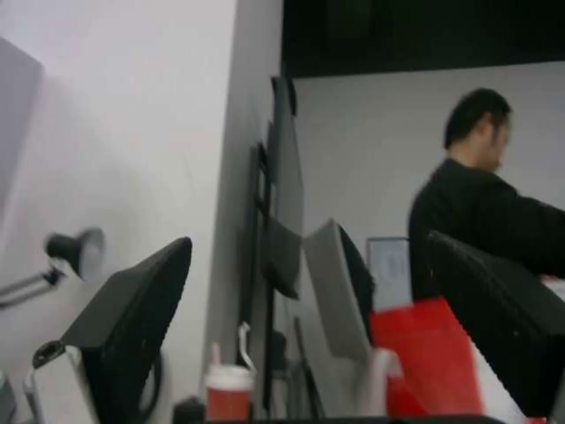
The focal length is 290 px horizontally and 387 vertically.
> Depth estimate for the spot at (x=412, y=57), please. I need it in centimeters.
334.2cm
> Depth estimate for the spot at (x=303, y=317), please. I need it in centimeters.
300.0cm
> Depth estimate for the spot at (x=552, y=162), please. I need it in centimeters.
289.9cm
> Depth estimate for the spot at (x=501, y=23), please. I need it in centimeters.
324.9cm
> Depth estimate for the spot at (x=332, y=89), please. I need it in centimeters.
348.6cm
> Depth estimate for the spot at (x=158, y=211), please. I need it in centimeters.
101.3cm
